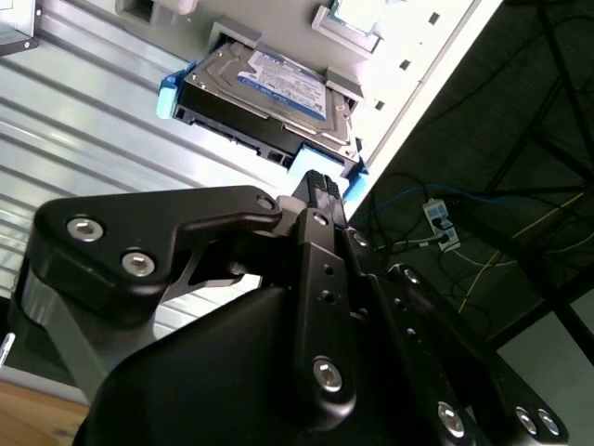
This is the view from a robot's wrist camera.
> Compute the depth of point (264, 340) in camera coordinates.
Approximately 0.07 metres.
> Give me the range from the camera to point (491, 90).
About 1.10 metres from the camera.
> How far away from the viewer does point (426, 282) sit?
Depth: 0.12 metres.
